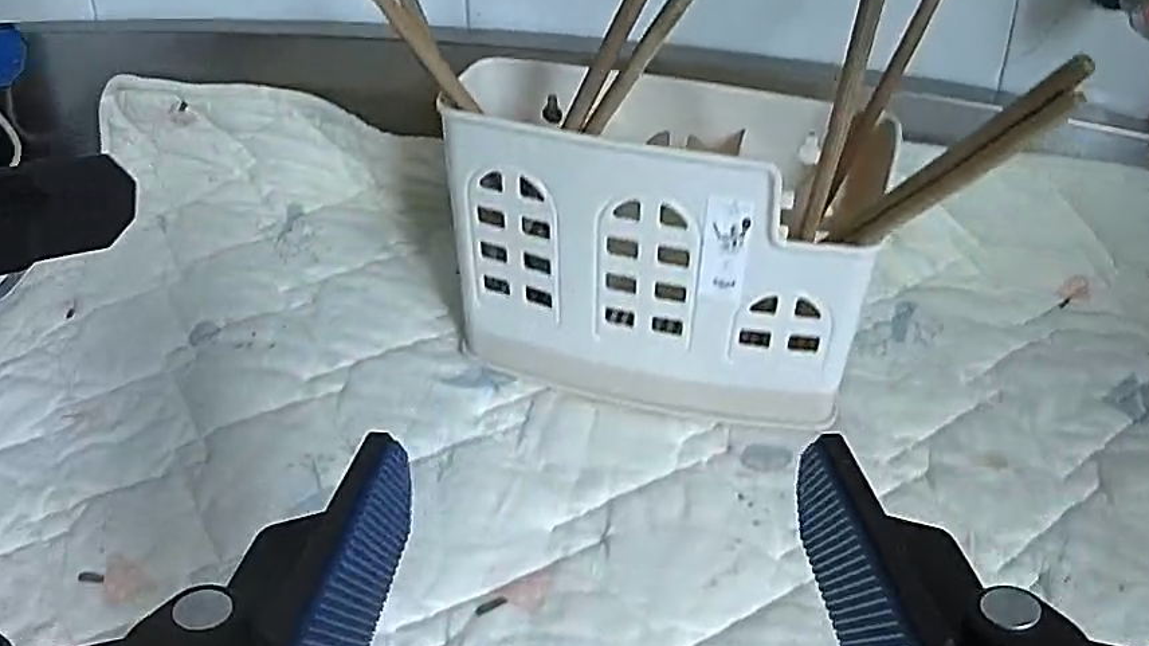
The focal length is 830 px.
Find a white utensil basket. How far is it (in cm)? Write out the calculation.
Pixel: (626, 270)
Edges: (452, 211), (870, 275)
Span in pixels = √((870 - 452)² + (275 - 211)²) = 423 px
Real span ≈ 18.7 cm
Distance = focal length · real span / span in pixels = 830 · 18.7 / 423 = 36.7 cm
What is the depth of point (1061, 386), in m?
0.401
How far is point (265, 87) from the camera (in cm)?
53.1
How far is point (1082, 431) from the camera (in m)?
0.373
